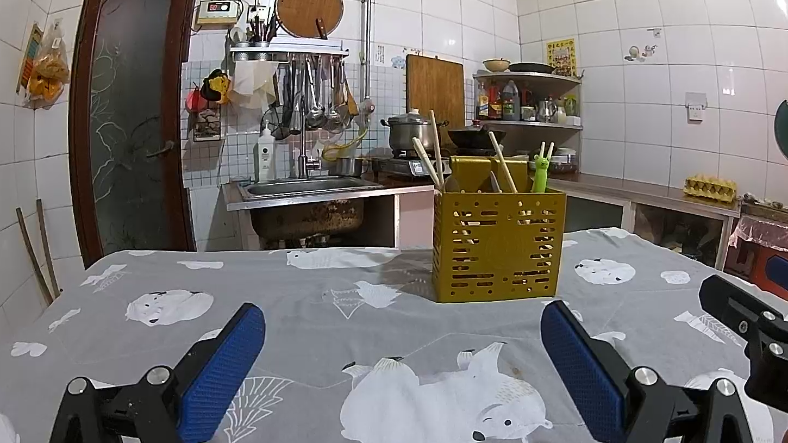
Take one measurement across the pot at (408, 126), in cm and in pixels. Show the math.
Real span ≈ 19.9 cm
Edge pixels: (389, 140), (430, 127)
Span in the image = sqrt((430 - 389)^2 + (140 - 127)^2) = 43 px
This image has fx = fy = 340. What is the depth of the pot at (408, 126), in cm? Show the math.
Distance from the camera = focal length * real span / span in the image = 340 * 19.9 / 43 = 157.3 cm
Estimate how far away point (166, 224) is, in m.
1.318
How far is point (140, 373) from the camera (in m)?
0.199
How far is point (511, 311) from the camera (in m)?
0.347
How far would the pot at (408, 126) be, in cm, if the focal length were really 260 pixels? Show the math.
Distance from the camera = focal length * real span / span in the image = 260 * 19.9 / 43 = 120.3 cm
